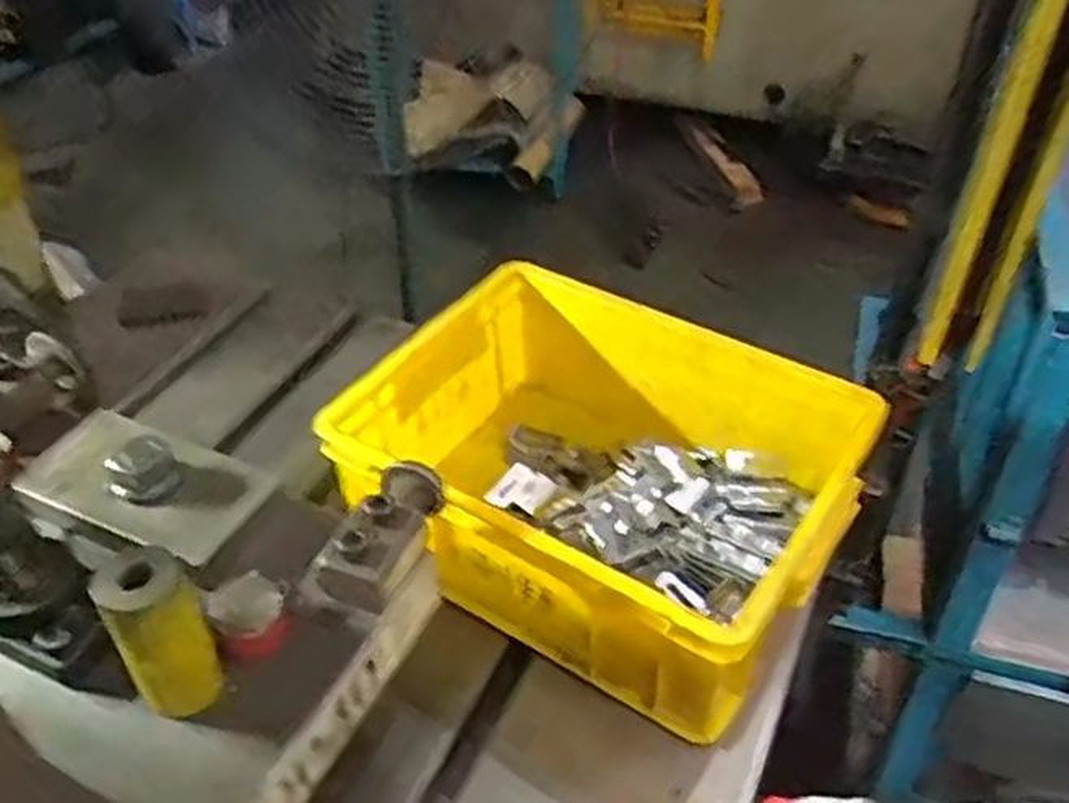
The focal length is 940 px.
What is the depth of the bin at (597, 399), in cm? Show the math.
Edge pixels: (394, 348), (811, 595)
True span ≈ 37.0 cm
Span in pixels = √((811 − 394)² + (595 − 348)²) = 485 px
Distance = focal length × true span / span in pixels = 940 × 37.0 / 485 = 71.7 cm
